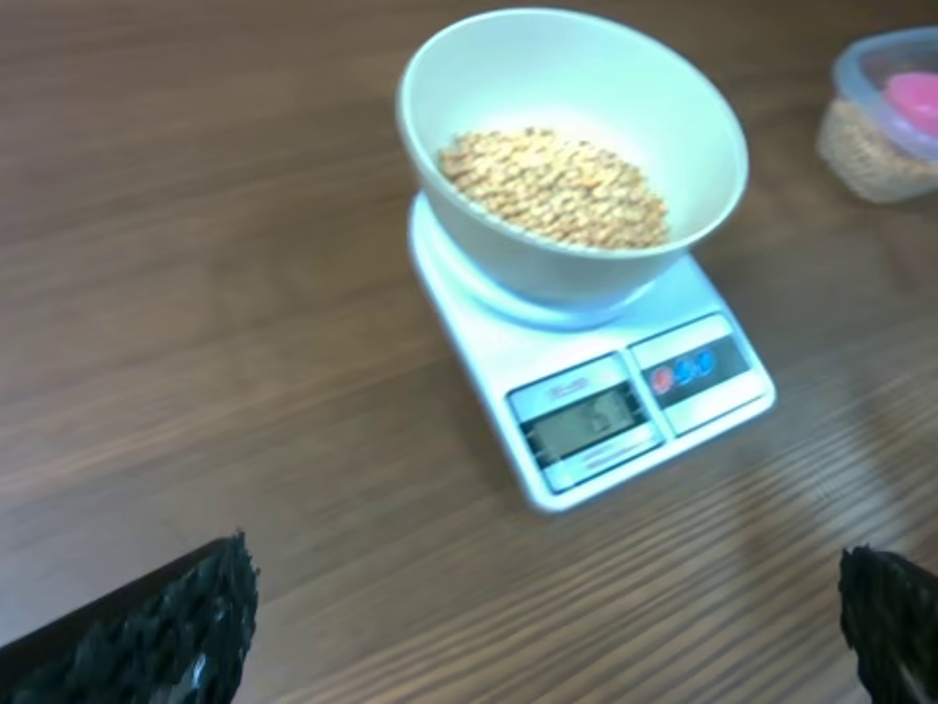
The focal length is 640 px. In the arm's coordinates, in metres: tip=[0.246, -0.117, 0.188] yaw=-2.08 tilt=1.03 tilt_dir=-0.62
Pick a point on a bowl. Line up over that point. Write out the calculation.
Bowl: pixel (583, 268)
Where the gripper would land: (476, 687)
Offset right in the picture ≈ 0.028 m
Offset up in the picture ≈ 0.152 m
Picture right, in the arm's axes = (cos(yaw), sin(yaw)) = (cos(-2.08), sin(-2.08)) = (-0.487, -0.873)
Picture up, in the arm's axes = (-sin(yaw), cos(yaw)) = (0.873, -0.487)
Move = offset right × picture right + offset up × picture up = 0.028 × (-0.487, -0.873) + 0.152 × (0.873, -0.487) = (0.119, -0.098) m
Target = tip + move = (0.246, -0.117) + (0.119, -0.098) = (0.365, -0.215) m
Distance to move = √(0.119² + (-0.098)²) = 0.154 m
Already lined up (within 0.02 m)? 0.154 ≥ 0.02, so no
